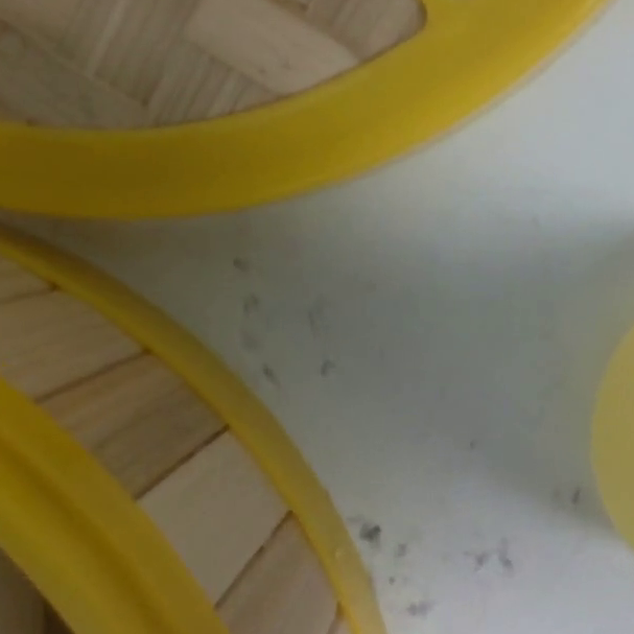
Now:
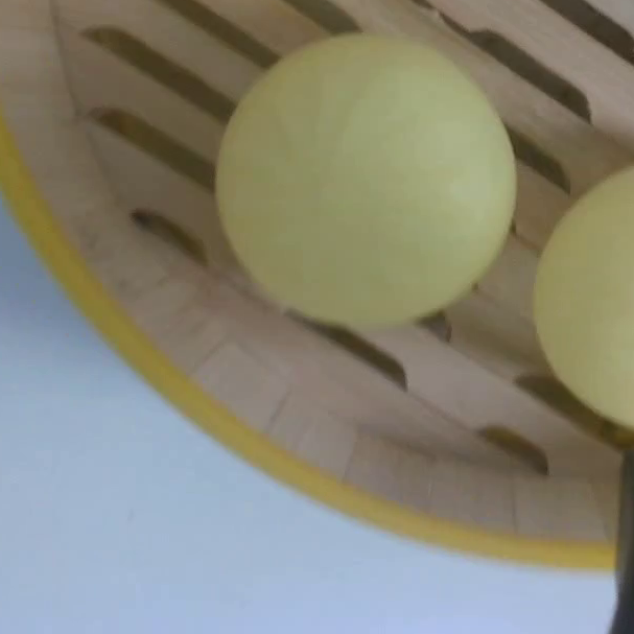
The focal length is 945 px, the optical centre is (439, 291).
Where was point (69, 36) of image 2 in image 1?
out of view
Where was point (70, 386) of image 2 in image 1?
out of view
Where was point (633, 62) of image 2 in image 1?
out of view
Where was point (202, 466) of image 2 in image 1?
out of view
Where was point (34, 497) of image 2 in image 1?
out of view
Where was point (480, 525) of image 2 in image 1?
out of view
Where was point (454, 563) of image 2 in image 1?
out of view
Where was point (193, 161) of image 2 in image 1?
out of view
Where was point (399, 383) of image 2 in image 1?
out of view
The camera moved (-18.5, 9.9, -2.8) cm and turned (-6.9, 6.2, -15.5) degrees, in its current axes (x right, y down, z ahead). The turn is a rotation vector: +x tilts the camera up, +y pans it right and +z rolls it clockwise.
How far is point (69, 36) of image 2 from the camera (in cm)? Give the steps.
Same point in image 1: out of view, so can't triangulate
Estimated depth: about 19.1 cm
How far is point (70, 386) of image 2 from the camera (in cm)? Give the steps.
Same point in image 1: out of view, so can't triangulate
Estimated depth: about 24.2 cm
